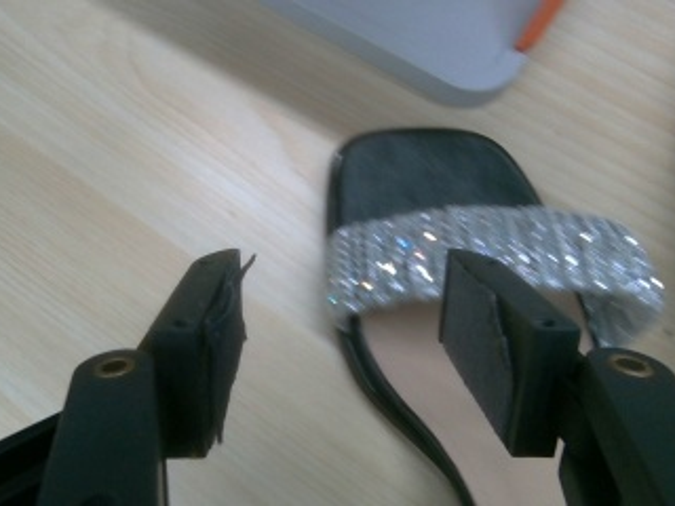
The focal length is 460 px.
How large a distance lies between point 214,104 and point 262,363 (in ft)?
0.367

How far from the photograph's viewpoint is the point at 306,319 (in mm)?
173

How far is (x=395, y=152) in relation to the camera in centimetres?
17.8

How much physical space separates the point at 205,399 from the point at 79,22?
21.1cm

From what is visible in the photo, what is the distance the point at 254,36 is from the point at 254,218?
88 mm

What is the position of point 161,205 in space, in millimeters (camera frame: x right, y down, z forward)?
(-72, -19, 182)

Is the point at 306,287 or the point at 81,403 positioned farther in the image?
the point at 306,287

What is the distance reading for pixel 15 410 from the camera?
158mm

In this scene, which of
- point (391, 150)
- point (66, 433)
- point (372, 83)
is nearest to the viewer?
point (66, 433)

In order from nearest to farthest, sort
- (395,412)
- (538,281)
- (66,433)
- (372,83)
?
(66,433), (538,281), (395,412), (372,83)

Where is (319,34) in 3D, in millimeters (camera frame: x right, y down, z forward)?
(-8, -98, 205)

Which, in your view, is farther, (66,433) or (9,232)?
(9,232)

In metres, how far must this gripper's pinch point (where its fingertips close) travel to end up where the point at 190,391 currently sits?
0.051

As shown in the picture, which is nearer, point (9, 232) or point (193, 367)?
point (193, 367)

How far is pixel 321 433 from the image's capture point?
16.2cm

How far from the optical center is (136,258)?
17.5cm

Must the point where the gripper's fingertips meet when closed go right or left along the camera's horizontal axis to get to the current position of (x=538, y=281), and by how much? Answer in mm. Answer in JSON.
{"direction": "right", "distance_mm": 56}

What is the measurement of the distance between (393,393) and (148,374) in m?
0.108

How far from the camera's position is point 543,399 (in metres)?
0.075

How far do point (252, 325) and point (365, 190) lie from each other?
0.217 feet

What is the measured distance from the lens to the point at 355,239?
0.152 metres

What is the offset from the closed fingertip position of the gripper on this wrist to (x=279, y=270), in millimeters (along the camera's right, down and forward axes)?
(-22, 0, 64)

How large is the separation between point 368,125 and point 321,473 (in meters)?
0.137

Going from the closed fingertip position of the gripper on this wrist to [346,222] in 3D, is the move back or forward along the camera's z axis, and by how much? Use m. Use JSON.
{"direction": "forward", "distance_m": 0.055}

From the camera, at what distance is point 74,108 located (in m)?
0.191

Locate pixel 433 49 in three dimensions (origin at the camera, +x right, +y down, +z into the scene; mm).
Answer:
(39, -84, 192)

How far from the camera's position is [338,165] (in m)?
0.180
